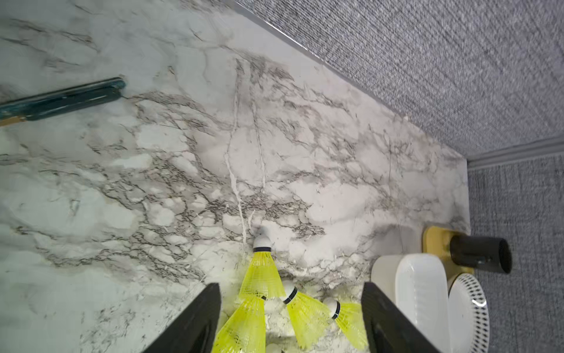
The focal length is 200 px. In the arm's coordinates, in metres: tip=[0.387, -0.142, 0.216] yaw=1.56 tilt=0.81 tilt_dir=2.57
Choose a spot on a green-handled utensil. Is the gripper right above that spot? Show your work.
Green-handled utensil: pixel (61, 101)
Spot straight below the gripper: (215, 245)
Offset right in the picture ≈ -0.167 m
Offset up in the picture ≈ 0.149 m
Picture right, in the arm's axes = (cos(yaw), sin(yaw)) = (cos(1.56), sin(1.56)) = (0.011, 1.000)
Picture up, in the arm's axes = (-sin(yaw), cos(yaw)) = (-1.000, 0.011)
Move = offset right × picture right + offset up × picture up = -0.167 × (0.011, 1.000) + 0.149 × (-1.000, 0.011) = (-0.151, -0.165) m
New position = tip + move = (0.387, -0.142) + (-0.151, -0.165) = (0.236, -0.307) m
Distance to move = √((-0.151)² + (-0.165)²) = 0.224 m
Lined up (within 0.02 m)? 0.224 ≥ 0.02, so no
